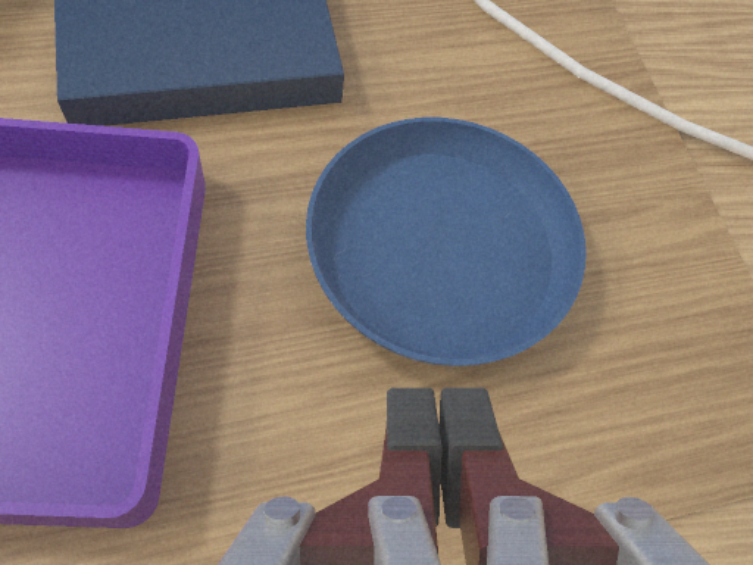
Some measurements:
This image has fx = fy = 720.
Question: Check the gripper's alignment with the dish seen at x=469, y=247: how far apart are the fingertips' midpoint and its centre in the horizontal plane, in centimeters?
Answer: 7.8

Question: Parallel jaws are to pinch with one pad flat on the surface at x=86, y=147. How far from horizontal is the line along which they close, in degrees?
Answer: 0

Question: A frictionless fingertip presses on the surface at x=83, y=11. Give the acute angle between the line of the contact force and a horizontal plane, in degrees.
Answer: 90

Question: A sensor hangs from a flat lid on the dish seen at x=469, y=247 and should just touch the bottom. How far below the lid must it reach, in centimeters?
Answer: 1.1

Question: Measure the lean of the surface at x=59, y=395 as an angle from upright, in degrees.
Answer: 90

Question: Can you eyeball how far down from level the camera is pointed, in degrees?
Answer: 63

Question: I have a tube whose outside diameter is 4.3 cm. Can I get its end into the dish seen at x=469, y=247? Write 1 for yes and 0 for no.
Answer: 1

